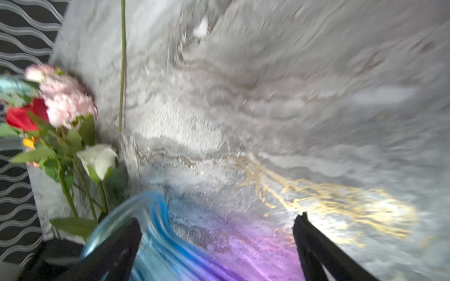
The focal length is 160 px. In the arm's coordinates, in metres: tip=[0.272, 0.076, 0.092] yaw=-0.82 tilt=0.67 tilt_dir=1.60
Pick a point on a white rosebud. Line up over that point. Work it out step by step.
White rosebud: at (99, 155)
Going straight down, the gripper lands at: (255, 184)
Gap right in the picture ≈ -0.245 m
Gap up in the picture ≈ 0.015 m
Picture right, in the arm's axes = (cos(yaw), sin(yaw)) = (cos(-0.82), sin(-0.82)) = (0.682, -0.731)
Picture up, in the arm's axes = (-sin(yaw), cos(yaw)) = (0.731, 0.682)
Move = gap right · picture right + gap up · picture up = -0.245 · (0.682, -0.731) + 0.015 · (0.731, 0.682) = (-0.156, 0.189) m
Goal = tip + move = (0.272, 0.076) + (-0.156, 0.189) = (0.116, 0.265) m
Distance to move = √((-0.156)² + 0.189²) = 0.245 m
Lined up to begin with (within 0.02 m)? 0.245 ≥ 0.02, so no
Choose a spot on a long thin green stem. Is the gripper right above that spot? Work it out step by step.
Long thin green stem: at (124, 37)
Going straight down, the gripper lands at: (255, 184)
Gap right in the picture ≈ -0.213 m
Gap up in the picture ≈ 0.194 m
Picture right, in the arm's axes = (cos(yaw), sin(yaw)) = (cos(-0.82), sin(-0.82)) = (0.682, -0.731)
Picture up, in the arm's axes = (-sin(yaw), cos(yaw)) = (0.731, 0.682)
Move = gap right · picture right + gap up · picture up = -0.213 · (0.682, -0.731) + 0.194 · (0.731, 0.682) = (-0.003, 0.288) m
Goal = tip + move = (0.272, 0.076) + (-0.003, 0.288) = (0.269, 0.364) m
Distance to move = √((-0.003)² + 0.288²) = 0.288 m
Lined up (within 0.02 m)? 0.288 ≥ 0.02, so no
